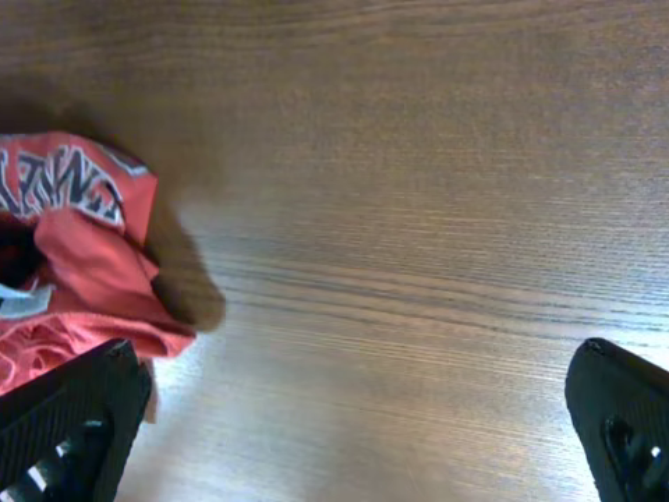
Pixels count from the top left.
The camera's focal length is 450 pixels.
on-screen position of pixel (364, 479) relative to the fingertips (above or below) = below
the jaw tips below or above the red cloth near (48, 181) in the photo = below
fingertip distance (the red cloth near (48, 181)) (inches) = 12
